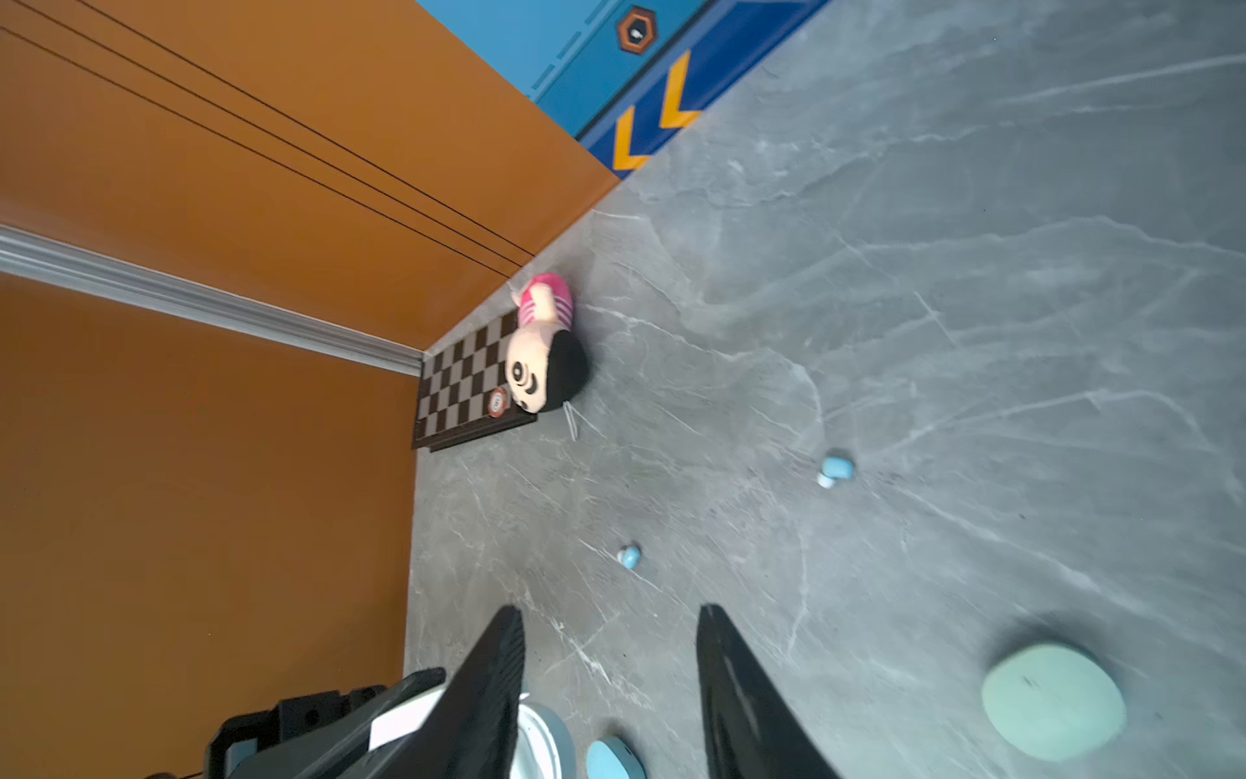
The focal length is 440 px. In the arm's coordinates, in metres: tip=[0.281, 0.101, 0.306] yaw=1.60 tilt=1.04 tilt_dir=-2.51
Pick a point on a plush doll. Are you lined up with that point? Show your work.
Plush doll: at (547, 361)
Where the gripper would land if lowered vertically: (903, 561)
Error right in the picture ~ -0.292 m
Error up in the picture ~ 0.190 m
Picture right, in the arm's axes = (cos(yaw), sin(yaw)) = (cos(1.60), sin(1.60)) = (-0.029, 1.000)
Picture up, in the arm's axes = (-sin(yaw), cos(yaw)) = (-1.000, -0.029)
Move = error right * picture right + error up * picture up = -0.292 * (-0.029, 1.000) + 0.190 * (-1.000, -0.029) = (-0.182, -0.298) m
Goal = tip + move = (0.281, 0.101) + (-0.182, -0.298) = (0.099, -0.197) m
Length of the move = sqrt((-0.182)**2 + (-0.298)**2) = 0.349 m
Lined up (within 0.02 m)? 0.349 >= 0.02, so no
